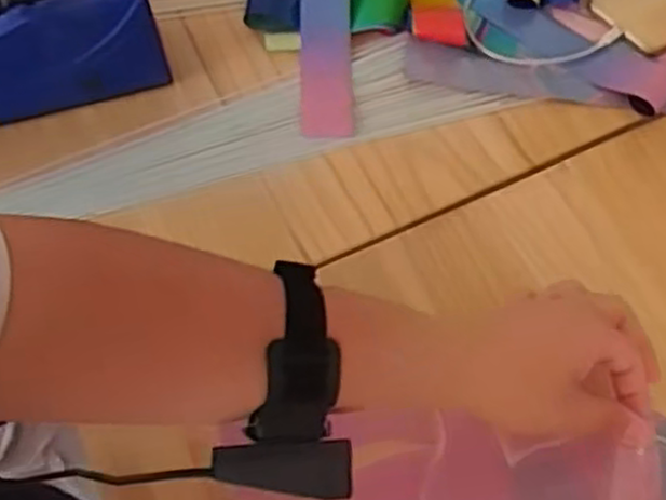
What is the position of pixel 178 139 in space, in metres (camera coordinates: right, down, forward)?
(-0.114, -0.082, 0.614)

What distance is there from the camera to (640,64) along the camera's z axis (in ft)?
2.133

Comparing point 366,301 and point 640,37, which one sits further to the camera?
point 640,37

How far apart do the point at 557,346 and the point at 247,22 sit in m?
0.373

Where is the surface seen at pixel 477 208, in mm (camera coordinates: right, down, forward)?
(105, -30, 597)

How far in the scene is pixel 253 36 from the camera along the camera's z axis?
2.170 ft

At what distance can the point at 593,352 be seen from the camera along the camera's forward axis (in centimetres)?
46.2

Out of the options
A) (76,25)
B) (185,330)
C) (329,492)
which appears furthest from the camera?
(76,25)

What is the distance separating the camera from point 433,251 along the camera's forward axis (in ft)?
1.913

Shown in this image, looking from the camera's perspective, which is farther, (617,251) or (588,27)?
(588,27)

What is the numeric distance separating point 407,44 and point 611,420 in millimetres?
332

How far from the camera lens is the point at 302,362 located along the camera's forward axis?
0.401 m

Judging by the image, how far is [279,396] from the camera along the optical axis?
402 mm

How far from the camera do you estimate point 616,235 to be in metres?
0.589

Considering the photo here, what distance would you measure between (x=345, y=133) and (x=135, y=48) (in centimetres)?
16.4

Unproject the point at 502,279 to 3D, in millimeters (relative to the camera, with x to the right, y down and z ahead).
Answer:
(118, 20, 575)

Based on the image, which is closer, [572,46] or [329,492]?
[329,492]

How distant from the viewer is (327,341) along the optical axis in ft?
1.329

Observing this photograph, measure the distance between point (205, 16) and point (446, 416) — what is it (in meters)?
0.370

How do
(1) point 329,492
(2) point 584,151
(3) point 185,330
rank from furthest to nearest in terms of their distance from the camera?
(2) point 584,151, (1) point 329,492, (3) point 185,330

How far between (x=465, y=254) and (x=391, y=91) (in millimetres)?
146

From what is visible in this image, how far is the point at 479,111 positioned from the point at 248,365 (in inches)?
12.81

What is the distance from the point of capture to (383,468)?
51.6 centimetres
